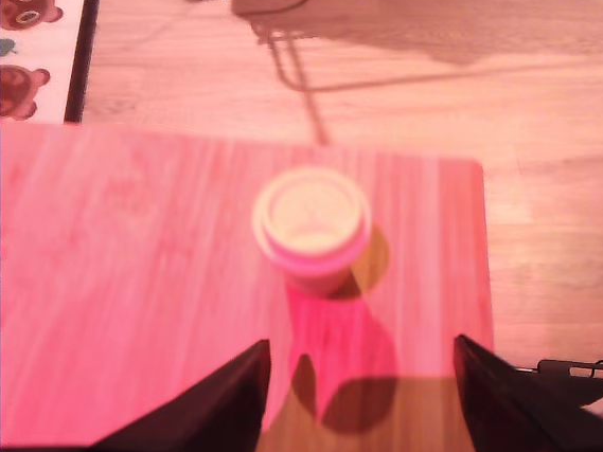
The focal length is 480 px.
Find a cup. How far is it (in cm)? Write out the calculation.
Position in the image: (311, 220)
Edges: (259, 196), (359, 254)
Span in the image = sqrt((359 - 259)^2 + (254 - 196)^2) = 116 px
Actual span ≈ 3.6 cm
Distance = focal length * actual span / span in the image = 480 * 3.6 / 116 = 14.9 cm
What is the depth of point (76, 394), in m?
0.157
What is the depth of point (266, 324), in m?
0.169
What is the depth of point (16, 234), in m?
0.182
